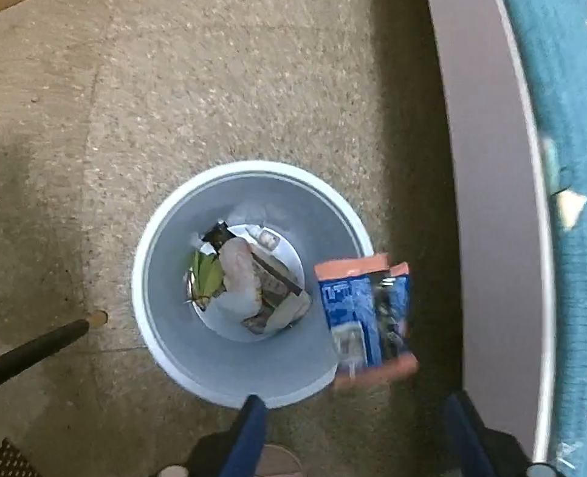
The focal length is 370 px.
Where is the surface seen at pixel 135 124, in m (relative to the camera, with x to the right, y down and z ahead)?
(-0.287, -0.212, 0.611)

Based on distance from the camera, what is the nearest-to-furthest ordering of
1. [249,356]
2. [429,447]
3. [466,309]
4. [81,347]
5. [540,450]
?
[540,450], [466,309], [249,356], [81,347], [429,447]

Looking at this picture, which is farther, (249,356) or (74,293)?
(74,293)

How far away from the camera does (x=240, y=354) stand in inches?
19.71

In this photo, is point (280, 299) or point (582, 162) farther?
point (280, 299)

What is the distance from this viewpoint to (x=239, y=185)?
1.318 ft

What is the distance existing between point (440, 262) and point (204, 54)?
1.992 feet

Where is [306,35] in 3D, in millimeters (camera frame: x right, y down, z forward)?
(10, -415, 679)

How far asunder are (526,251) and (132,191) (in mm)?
583

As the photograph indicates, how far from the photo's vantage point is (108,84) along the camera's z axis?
609 millimetres

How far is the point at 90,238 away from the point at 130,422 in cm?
32.3

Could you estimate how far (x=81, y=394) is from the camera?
546 mm

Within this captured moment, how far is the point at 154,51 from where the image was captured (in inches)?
24.74

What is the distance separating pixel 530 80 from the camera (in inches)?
10.61

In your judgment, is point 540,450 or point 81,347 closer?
point 540,450

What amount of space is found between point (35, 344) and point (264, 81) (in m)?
0.562

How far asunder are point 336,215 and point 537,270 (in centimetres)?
20.6

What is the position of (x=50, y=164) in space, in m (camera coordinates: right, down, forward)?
(-0.454, -0.156, 0.578)

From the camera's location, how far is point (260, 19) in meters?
0.668

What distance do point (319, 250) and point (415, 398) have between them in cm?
37.1

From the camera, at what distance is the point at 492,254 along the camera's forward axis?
0.331 m

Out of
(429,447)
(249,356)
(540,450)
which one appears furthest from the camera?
(429,447)

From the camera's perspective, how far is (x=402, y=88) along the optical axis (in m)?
0.698
